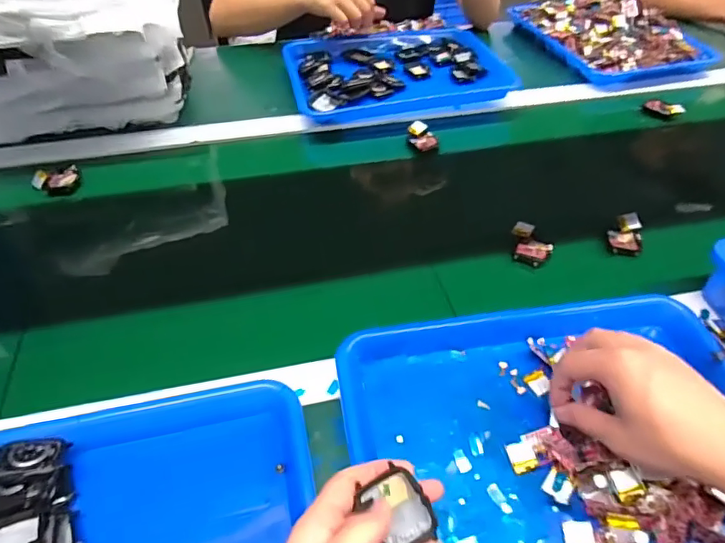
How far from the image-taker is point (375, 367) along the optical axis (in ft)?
1.45

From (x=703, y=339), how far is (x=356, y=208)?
772mm

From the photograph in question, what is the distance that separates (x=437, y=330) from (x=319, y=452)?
0.16 metres

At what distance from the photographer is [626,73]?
81.1 cm

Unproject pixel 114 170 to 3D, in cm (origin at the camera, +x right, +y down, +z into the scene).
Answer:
(-33.1, -13.4, 68.2)

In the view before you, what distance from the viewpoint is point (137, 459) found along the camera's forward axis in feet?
1.27

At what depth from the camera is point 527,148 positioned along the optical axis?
0.97 meters

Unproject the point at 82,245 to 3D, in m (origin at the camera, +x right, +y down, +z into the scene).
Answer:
(-0.414, -0.039, 0.753)

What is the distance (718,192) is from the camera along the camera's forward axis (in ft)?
4.02

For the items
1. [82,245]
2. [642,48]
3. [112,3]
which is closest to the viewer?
[112,3]

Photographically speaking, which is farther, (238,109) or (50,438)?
(238,109)

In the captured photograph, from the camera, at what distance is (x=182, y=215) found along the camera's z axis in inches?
30.96

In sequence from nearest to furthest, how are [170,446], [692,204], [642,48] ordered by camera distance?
[170,446], [642,48], [692,204]

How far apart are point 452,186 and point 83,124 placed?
647 millimetres

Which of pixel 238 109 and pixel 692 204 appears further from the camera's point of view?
pixel 692 204

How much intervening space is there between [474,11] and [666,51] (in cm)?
32.3

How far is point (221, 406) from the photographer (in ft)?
1.33

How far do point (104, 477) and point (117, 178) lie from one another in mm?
439

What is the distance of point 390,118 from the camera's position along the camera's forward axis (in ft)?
2.40

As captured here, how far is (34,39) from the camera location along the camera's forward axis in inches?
22.95

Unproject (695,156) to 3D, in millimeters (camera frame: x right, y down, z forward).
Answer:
(811, -280, 1236)

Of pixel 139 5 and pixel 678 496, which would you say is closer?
pixel 678 496
